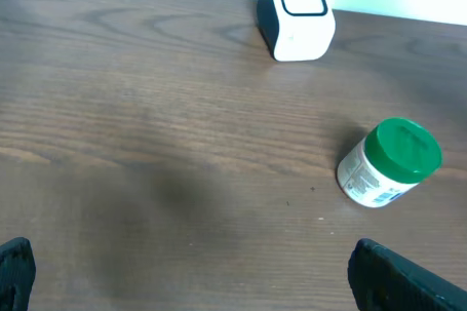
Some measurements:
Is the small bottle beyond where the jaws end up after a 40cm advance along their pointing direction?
no
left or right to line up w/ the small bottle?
It's right for the small bottle.
